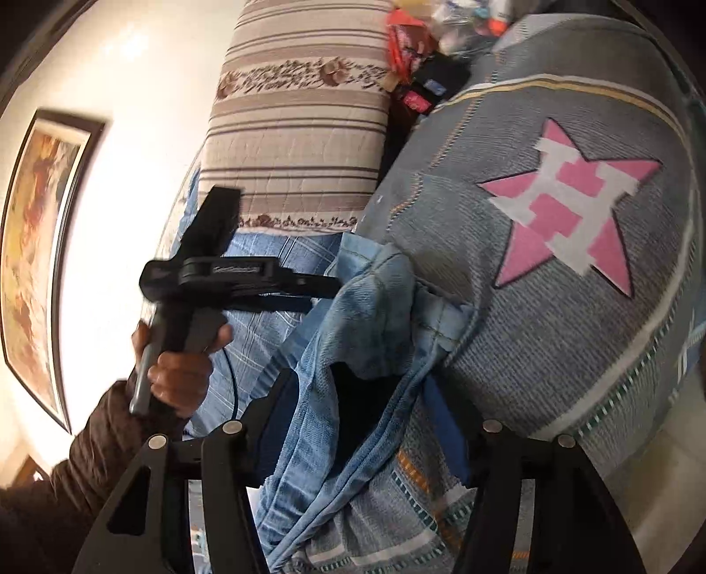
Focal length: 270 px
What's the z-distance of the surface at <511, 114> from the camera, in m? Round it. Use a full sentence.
The distance between the lens and the surface at <511, 114> is 0.13 m.
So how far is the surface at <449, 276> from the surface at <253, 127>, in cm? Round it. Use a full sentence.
The surface at <449, 276> and the surface at <253, 127> are 41 cm apart.
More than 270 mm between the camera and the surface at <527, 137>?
no
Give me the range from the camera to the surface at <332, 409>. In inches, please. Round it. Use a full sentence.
From the viewpoint of this photo, the surface at <332, 409> is 4 in away.
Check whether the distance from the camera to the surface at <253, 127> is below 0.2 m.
no
